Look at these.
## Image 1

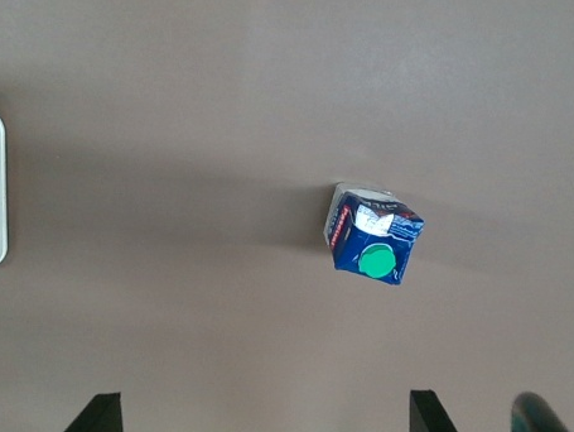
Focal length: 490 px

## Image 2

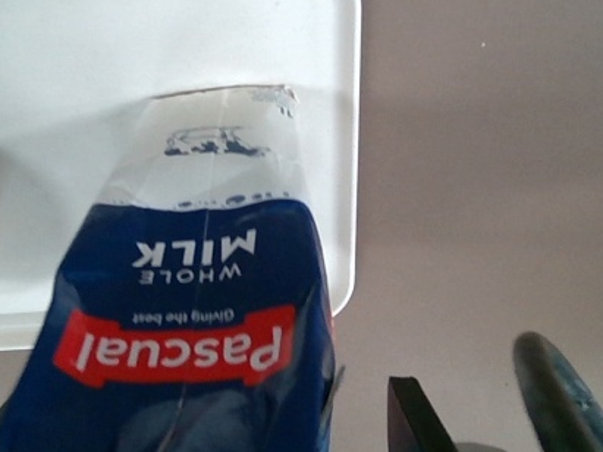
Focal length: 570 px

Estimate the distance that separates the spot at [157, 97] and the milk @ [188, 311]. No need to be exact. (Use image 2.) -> 0.17 m
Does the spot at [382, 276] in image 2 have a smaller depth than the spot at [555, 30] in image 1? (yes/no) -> yes
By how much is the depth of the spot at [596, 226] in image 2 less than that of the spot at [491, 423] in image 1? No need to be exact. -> 0.36 m
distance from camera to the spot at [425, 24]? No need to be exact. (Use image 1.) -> 0.59 m
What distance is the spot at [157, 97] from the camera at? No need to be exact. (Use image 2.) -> 0.26 m
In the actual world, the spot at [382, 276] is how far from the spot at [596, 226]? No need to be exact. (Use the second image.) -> 0.13 m
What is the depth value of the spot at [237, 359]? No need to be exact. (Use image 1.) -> 0.70 m
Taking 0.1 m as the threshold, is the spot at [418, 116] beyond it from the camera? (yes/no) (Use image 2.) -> yes
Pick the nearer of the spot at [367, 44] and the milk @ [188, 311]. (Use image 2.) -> the milk @ [188, 311]
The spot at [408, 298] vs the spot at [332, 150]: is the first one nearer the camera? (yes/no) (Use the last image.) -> no
